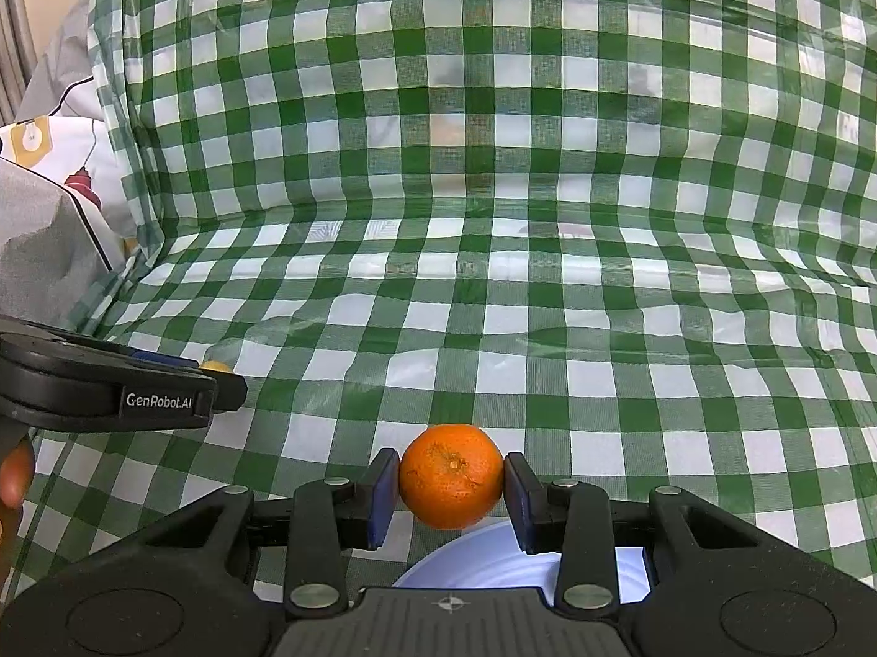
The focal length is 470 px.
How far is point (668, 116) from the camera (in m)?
0.35
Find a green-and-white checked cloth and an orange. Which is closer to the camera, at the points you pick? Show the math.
Green-and-white checked cloth: at (616, 204), depth ≈ 42.2 cm
Orange: at (450, 481), depth ≈ 13.0 cm
Depths: 13.0 < 42.2
Answer: orange
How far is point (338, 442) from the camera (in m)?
0.28
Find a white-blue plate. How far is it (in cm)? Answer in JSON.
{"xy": [485, 556], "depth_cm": 21.4}
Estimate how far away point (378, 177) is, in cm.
42.4
